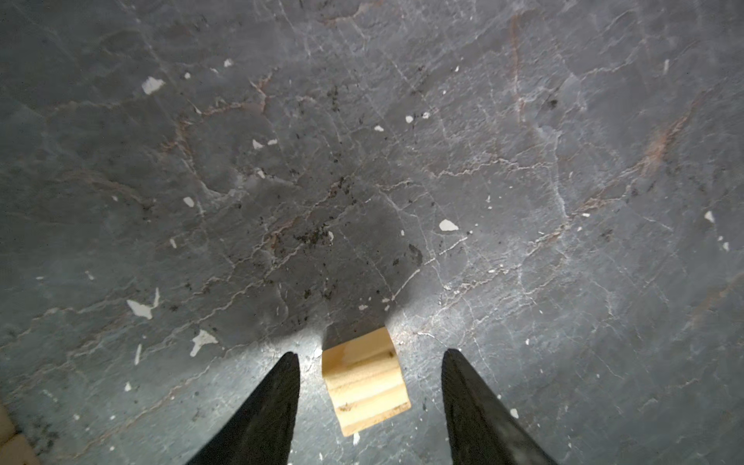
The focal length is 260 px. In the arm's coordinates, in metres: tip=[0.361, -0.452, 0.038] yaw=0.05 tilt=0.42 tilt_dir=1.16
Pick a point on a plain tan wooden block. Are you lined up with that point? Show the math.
Plain tan wooden block: pixel (362, 376)
Where the gripper would land: (364, 354)
Offset right in the picture ~ -0.001 m
Offset up in the picture ~ -0.008 m
Picture right, in the arm's axes = (cos(yaw), sin(yaw)) = (cos(0.05), sin(0.05)) = (0.999, 0.050)
Picture up, in the arm's axes = (-sin(yaw), cos(yaw)) = (-0.050, 0.999)
Move = offset right * picture right + offset up * picture up = -0.001 * (0.999, 0.050) + (-0.008) * (-0.050, 0.999) = (-0.001, -0.008) m
Target = tip + move = (0.361, -0.452) + (-0.001, -0.008) = (0.360, -0.460) m
Distance to move = sqrt((-0.001)**2 + (-0.008)**2) = 0.008 m
Lined up (within 0.02 m)? 0.008 < 0.02, so yes
